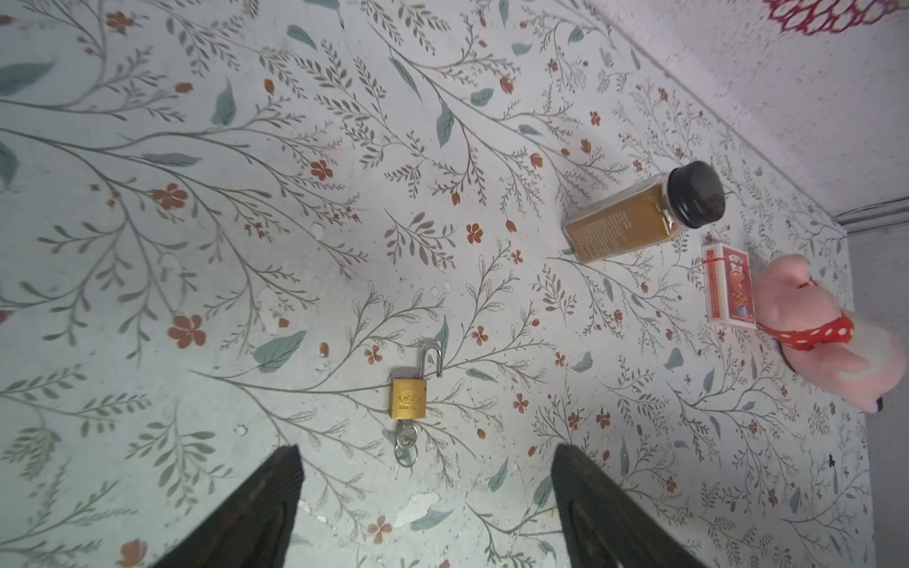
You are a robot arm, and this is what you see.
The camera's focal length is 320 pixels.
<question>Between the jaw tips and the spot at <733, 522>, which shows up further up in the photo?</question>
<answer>The jaw tips</answer>
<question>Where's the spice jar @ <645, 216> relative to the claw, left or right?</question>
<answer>right</answer>
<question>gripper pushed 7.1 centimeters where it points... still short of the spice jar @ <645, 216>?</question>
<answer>Yes</answer>
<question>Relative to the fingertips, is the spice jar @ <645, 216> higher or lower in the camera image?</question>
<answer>Higher</answer>
